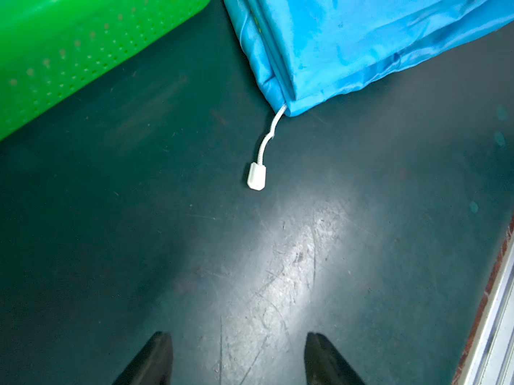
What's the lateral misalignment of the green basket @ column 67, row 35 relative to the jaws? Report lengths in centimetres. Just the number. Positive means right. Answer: -7.3
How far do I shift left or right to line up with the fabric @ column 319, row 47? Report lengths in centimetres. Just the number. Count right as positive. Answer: 5.6
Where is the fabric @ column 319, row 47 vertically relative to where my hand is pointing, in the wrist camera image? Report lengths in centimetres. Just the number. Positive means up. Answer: 10.8
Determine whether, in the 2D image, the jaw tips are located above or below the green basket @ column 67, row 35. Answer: below
